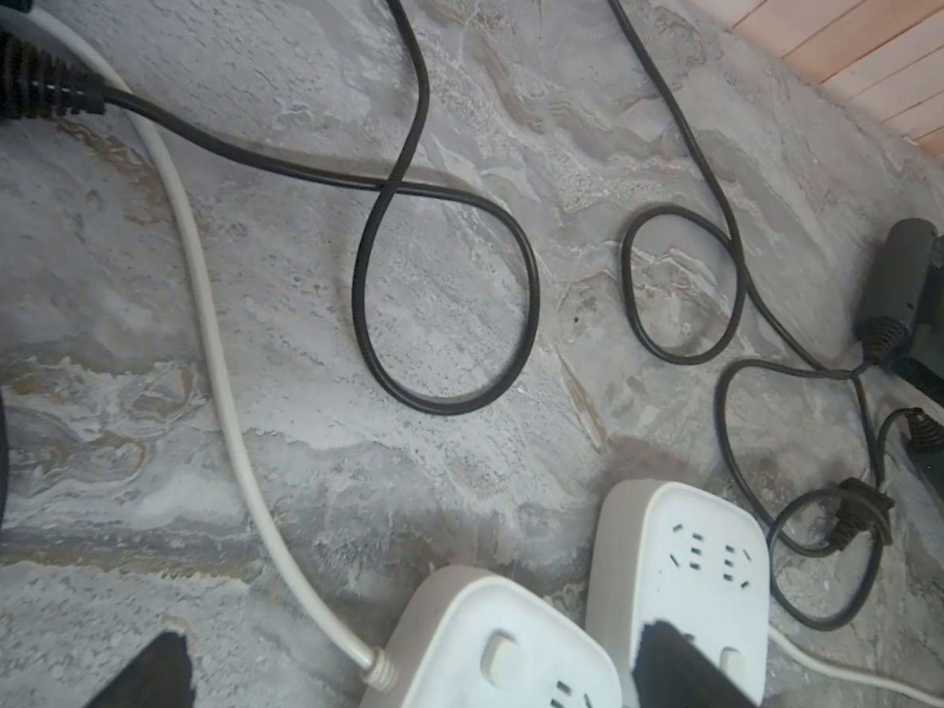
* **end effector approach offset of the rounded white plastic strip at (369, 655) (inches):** 2.1
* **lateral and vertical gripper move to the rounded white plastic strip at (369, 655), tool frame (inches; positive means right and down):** -0.6, 3.1
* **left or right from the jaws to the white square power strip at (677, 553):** right
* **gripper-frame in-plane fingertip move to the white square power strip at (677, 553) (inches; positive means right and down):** 4.7, 3.8
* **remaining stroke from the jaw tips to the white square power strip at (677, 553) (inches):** 4.4
